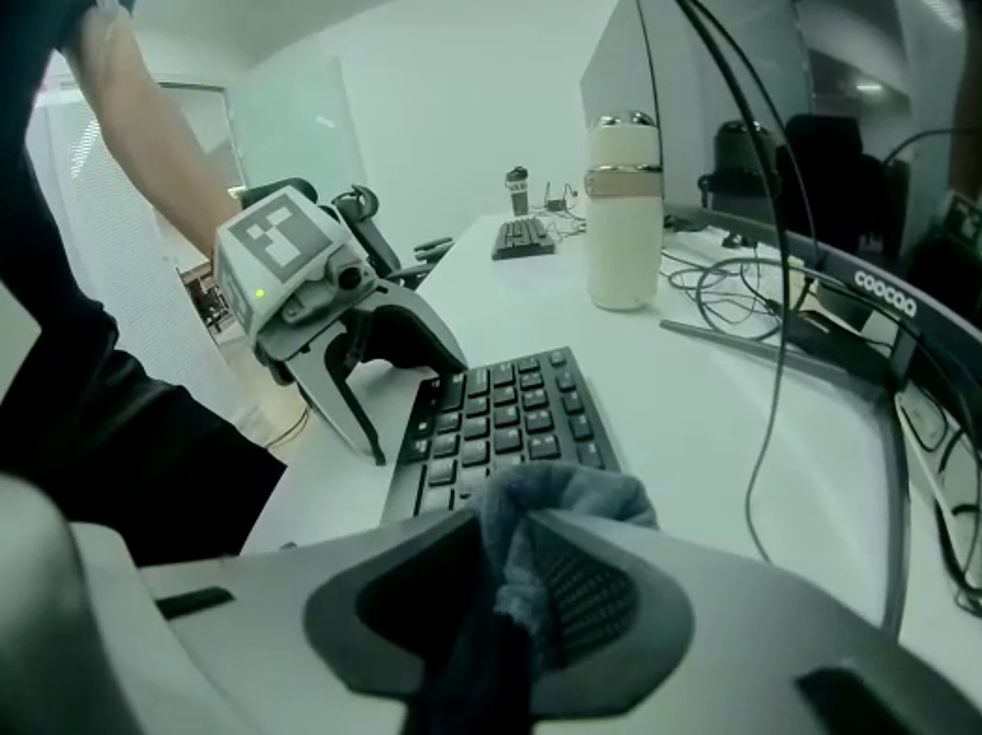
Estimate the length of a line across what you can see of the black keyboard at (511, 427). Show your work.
True span ≈ 12.6 cm
Endpoints: (401, 453), (596, 408)
Span in the image = √((596 − 401)² + (453 − 408)²) = 200 px
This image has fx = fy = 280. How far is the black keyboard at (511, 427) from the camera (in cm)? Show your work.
Depth = focal length × true span / span in the image = 280 × 12.6 / 200 = 17.6 cm
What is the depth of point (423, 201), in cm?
198.9
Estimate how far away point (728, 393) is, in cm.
18.4
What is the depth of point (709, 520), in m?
0.119
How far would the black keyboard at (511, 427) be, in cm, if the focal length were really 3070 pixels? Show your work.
Depth = focal length × true span / span in the image = 3070 × 12.6 / 200 = 193.4 cm
